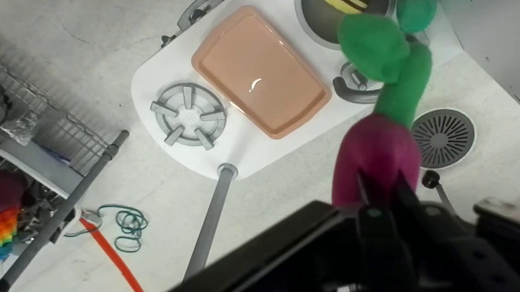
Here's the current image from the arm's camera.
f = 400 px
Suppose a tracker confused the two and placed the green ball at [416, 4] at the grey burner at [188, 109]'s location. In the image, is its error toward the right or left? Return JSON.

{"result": "left"}

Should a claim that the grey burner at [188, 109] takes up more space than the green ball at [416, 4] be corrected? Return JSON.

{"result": "no"}

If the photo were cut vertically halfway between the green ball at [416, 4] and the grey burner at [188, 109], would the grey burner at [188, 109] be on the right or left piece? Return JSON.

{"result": "left"}

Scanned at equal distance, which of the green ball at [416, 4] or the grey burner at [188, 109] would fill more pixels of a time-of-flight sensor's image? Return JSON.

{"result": "the grey burner"}

